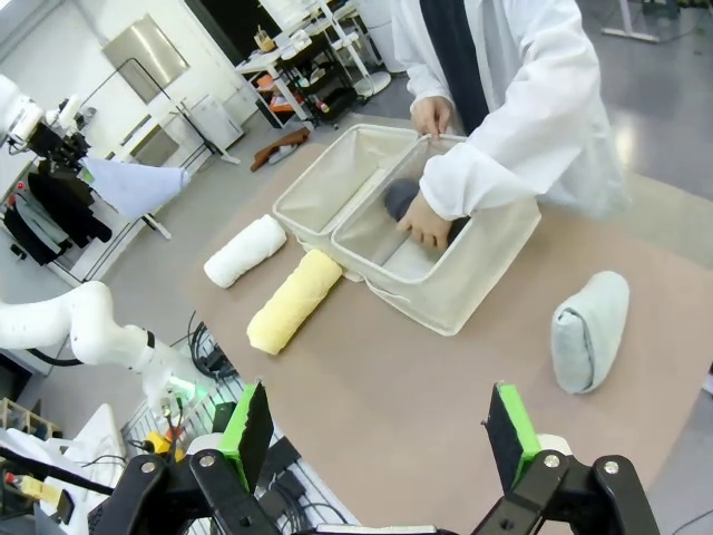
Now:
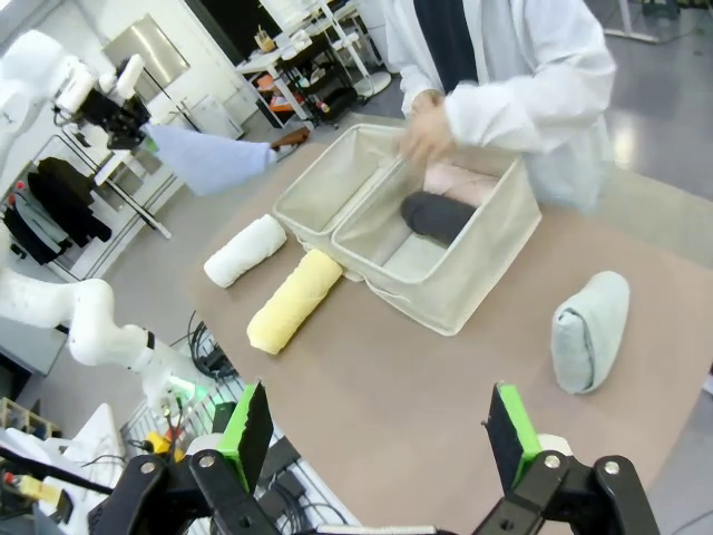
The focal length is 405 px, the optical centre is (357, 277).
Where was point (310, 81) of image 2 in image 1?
[309, 81]
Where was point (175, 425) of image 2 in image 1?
[175, 425]
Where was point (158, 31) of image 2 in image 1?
[158, 32]
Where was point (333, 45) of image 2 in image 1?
[333, 44]
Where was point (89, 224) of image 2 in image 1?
[89, 225]
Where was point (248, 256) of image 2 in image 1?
[249, 257]
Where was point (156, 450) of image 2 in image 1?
[157, 450]
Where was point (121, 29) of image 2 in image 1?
[121, 29]
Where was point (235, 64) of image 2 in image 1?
[235, 64]
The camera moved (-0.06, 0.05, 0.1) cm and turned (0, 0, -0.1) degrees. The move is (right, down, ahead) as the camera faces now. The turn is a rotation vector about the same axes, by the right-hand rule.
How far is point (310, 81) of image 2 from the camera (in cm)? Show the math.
In image 1: (309, 81)
Lens distortion: too large to triangulate
Depth by eye ≈ 295.0 cm
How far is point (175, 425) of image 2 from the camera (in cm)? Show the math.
In image 1: (175, 425)
Lens distortion: too large to triangulate
Depth by eye ≈ 95.0 cm
